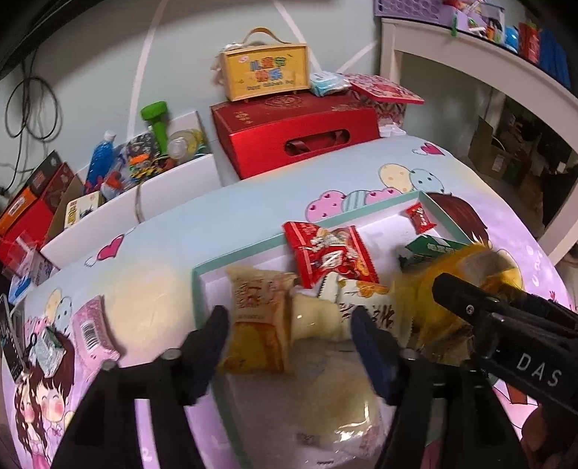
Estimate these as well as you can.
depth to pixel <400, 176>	311mm
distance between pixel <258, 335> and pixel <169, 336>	108mm
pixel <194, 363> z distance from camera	67mm
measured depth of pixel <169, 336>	190mm
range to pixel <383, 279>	214mm
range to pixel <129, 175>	427mm
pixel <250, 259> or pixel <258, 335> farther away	Pixel <250, 259>
